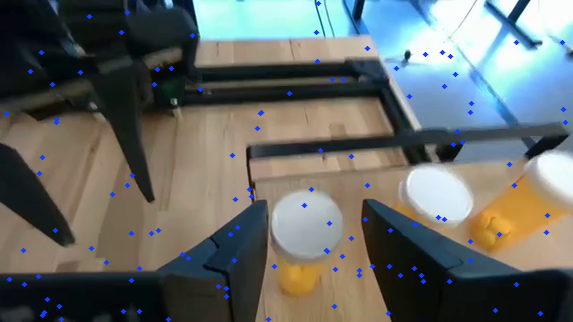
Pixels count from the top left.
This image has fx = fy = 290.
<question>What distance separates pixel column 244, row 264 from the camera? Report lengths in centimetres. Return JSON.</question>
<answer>{"value_cm": 7.0}</answer>
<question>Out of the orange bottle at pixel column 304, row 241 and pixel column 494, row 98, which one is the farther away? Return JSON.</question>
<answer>{"value": "pixel column 494, row 98"}</answer>
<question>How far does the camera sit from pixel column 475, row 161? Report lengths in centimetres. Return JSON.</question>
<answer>{"value_cm": 18.9}</answer>
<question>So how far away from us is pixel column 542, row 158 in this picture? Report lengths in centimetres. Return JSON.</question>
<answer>{"value_cm": 12.7}</answer>
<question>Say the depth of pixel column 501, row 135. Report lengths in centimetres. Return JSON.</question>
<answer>{"value_cm": 17.7}</answer>
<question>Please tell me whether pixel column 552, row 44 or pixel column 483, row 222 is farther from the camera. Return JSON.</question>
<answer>{"value": "pixel column 552, row 44"}</answer>
